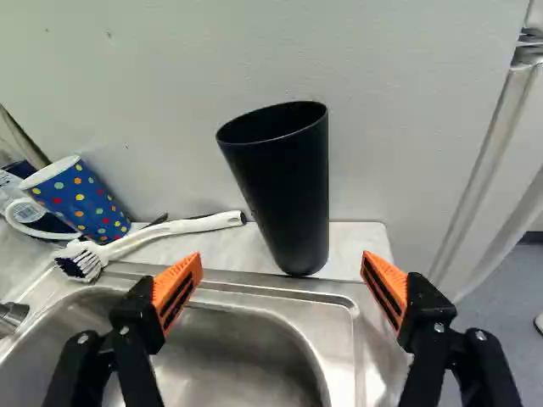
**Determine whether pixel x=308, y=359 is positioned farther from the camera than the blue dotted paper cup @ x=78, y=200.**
no

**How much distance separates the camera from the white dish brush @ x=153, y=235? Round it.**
34 centimetres

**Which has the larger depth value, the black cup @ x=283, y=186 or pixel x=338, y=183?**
pixel x=338, y=183

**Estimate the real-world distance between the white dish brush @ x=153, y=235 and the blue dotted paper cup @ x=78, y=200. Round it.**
12 centimetres

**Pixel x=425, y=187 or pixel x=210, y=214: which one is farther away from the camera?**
pixel x=210, y=214

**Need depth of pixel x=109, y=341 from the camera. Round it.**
10 centimetres

